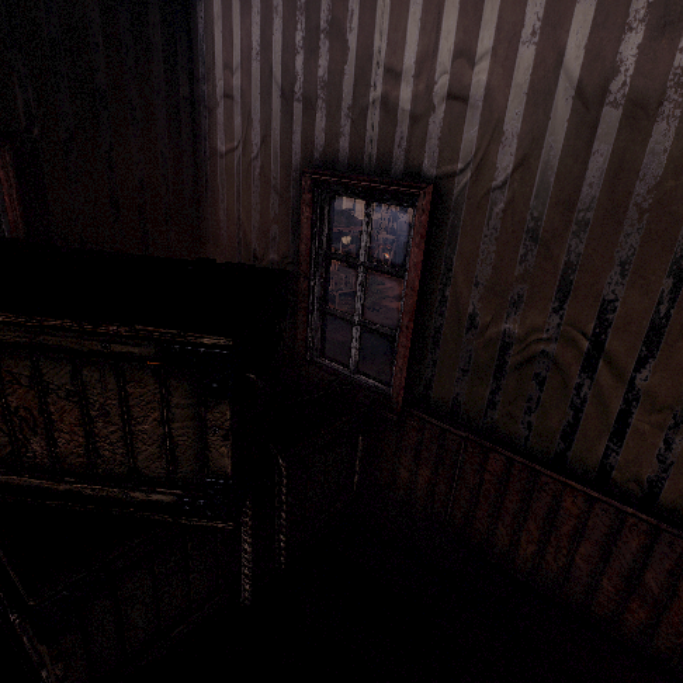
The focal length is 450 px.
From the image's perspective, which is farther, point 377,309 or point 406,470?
point 377,309

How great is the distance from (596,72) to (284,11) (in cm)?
209

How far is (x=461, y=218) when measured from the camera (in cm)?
254

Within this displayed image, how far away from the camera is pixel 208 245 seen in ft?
13.9

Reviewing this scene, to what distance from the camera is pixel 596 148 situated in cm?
203

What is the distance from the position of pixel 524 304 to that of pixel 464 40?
141cm

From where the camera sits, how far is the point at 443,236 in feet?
8.69

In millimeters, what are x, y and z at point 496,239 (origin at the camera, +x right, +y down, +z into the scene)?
(857, -562, 2442)

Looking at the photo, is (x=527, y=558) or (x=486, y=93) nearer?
(x=486, y=93)

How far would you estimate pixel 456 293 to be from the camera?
106 inches

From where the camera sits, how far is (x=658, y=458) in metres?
2.19

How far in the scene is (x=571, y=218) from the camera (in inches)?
85.6

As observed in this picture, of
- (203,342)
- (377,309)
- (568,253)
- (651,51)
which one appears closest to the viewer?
(203,342)

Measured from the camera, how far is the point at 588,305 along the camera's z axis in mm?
2221

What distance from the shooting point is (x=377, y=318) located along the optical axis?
22.0 meters

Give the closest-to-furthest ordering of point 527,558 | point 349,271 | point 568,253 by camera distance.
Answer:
point 568,253, point 527,558, point 349,271

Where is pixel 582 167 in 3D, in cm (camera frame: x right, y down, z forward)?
(115, -82, 209)

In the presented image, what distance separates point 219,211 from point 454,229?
228 centimetres

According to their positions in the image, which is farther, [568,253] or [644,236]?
[568,253]

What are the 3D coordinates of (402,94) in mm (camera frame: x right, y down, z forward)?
(358, -1435, 2592)

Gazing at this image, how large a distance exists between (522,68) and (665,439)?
6.36 feet

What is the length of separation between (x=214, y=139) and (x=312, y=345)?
192 centimetres

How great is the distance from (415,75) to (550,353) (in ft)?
5.66
